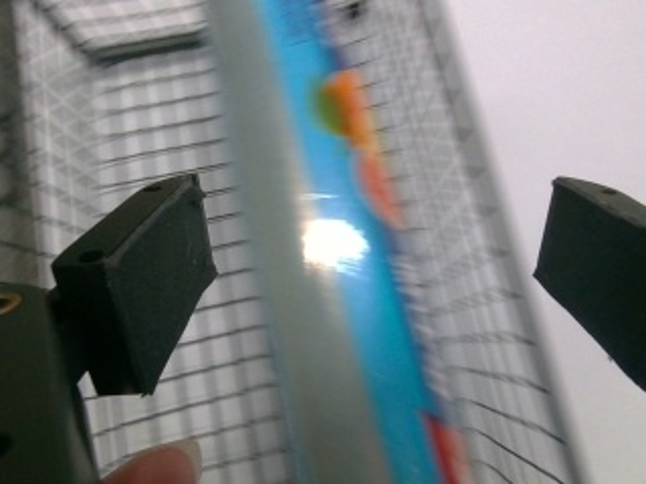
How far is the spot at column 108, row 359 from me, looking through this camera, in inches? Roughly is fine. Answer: 3
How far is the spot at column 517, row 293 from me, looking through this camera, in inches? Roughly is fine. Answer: 8
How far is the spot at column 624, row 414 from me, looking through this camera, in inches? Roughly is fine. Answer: 7
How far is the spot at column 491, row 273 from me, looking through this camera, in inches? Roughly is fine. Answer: 8
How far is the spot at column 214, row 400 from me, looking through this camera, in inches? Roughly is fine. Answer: 7
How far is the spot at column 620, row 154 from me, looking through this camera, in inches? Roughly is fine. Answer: 8
